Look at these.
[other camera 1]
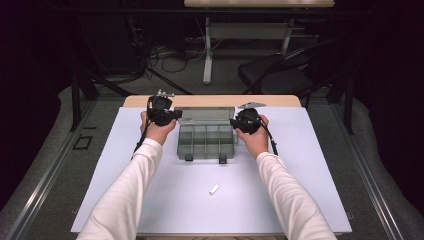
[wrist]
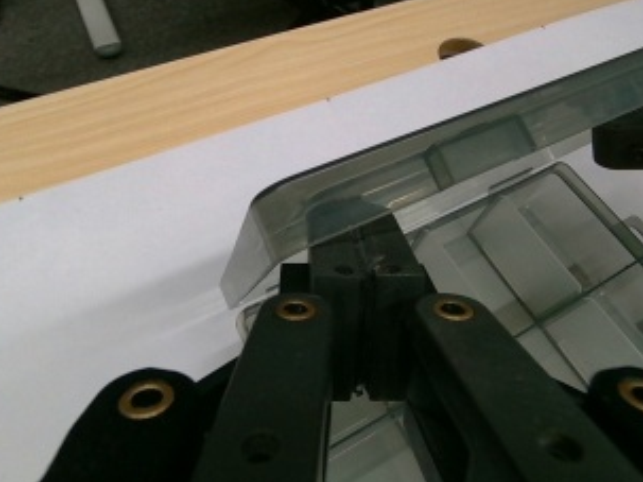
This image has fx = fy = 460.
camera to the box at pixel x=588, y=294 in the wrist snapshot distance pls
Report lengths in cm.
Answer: Along the camera's viewing axis, the box at pixel x=588, y=294 in the wrist snapshot is 21.5 cm out.
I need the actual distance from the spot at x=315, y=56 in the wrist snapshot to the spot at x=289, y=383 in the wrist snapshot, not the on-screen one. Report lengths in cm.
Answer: The distance from the spot at x=315, y=56 in the wrist snapshot to the spot at x=289, y=383 in the wrist snapshot is 35.3 cm.
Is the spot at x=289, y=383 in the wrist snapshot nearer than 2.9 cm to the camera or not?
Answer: no
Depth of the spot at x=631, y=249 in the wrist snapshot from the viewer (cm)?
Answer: The picture puts the spot at x=631, y=249 in the wrist snapshot at a depth of 23.6 cm.
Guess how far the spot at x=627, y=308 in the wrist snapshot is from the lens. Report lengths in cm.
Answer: The spot at x=627, y=308 in the wrist snapshot lies at roughly 25.2 cm from the camera.
